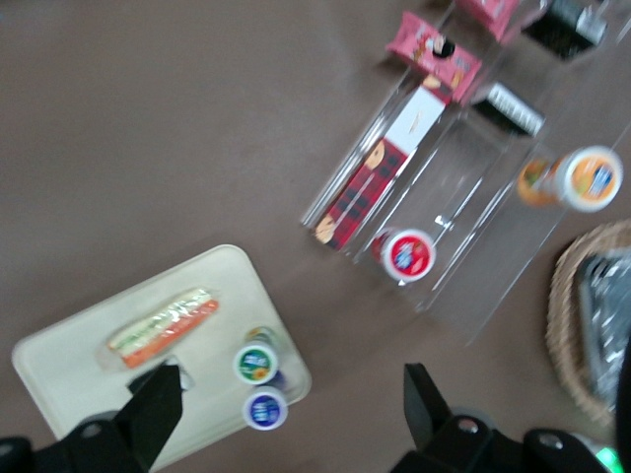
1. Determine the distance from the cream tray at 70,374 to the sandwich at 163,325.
The distance is about 20.1 cm.
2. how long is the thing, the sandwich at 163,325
14.4 cm or so.
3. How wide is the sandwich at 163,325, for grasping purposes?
Roughly 4.8 cm.
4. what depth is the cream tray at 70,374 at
Around 56.7 cm.
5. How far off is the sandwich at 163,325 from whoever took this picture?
50.2 cm.
